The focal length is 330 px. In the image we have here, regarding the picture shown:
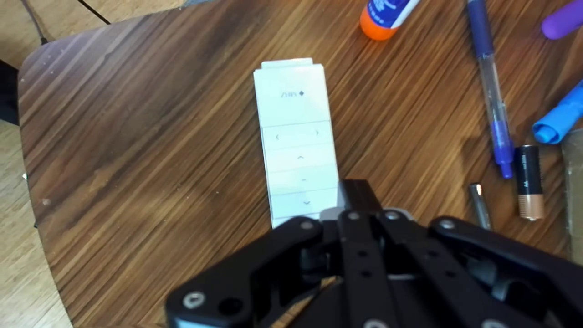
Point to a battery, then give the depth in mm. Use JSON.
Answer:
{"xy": [529, 182], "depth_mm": 216}

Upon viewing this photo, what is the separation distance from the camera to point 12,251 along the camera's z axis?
3.475 ft

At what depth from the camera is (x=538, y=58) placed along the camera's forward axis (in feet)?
0.784

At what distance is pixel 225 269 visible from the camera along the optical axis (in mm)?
96

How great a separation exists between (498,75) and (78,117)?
280mm

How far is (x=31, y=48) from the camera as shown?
1138 mm

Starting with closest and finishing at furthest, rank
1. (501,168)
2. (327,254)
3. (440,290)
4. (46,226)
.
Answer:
(440,290) < (327,254) < (46,226) < (501,168)

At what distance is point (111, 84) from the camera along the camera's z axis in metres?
0.211

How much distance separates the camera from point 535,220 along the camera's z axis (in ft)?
0.744

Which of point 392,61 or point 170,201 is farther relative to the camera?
point 392,61

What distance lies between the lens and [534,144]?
232mm

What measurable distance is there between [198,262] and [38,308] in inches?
46.64

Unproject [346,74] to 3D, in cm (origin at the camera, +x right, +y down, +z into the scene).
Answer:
(3.6, -6.2, 22.6)

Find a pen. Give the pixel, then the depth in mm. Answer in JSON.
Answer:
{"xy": [492, 86], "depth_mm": 226}

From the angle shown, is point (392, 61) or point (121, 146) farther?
point (392, 61)

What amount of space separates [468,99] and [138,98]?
0.220 meters

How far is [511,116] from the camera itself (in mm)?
233

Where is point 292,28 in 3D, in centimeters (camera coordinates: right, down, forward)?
(-0.1, -9.3, 22.6)

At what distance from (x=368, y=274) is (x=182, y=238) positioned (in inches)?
5.78

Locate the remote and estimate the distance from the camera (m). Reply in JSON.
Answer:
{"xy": [298, 150], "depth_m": 0.202}
